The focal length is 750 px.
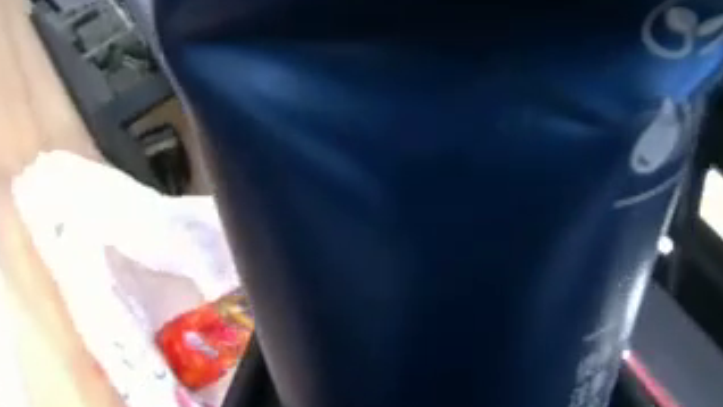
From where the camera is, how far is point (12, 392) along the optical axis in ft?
1.14

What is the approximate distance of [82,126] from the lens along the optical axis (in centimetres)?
88.4

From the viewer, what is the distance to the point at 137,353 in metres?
0.53

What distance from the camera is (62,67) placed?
0.94 m

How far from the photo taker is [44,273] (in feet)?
1.52

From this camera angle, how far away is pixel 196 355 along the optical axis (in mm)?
603

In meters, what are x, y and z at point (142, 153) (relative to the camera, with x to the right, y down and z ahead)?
(-0.291, -0.066, 0.999)

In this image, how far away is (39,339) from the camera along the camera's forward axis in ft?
1.32

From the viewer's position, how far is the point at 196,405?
0.60m

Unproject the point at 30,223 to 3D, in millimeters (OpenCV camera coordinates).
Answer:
(-203, 13, 457)

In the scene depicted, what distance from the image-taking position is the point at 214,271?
0.70 m
